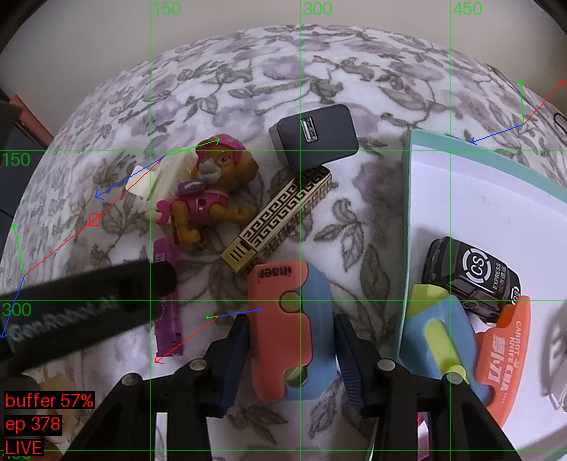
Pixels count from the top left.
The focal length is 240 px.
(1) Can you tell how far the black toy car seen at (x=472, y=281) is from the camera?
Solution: The depth of the black toy car seen at (x=472, y=281) is 82mm.
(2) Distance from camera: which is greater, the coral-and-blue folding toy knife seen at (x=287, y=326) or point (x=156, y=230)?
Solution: Measured from the camera, the farther of the coral-and-blue folding toy knife seen at (x=287, y=326) and point (x=156, y=230) is point (x=156, y=230).
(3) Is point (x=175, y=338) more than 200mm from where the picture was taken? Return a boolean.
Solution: False
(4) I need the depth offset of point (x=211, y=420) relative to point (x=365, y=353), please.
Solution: The depth of point (x=211, y=420) exceeds that of point (x=365, y=353) by 23mm.
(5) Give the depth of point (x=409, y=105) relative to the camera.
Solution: Measured from the camera, point (x=409, y=105) is 164mm away.
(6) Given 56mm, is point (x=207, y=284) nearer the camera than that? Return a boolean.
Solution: False
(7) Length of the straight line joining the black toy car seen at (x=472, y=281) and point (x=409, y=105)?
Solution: In the real scene, the black toy car seen at (x=472, y=281) and point (x=409, y=105) are separated by 158mm, point to point.
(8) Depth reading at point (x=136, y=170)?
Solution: Point (x=136, y=170) appears at a camera distance of 151mm.
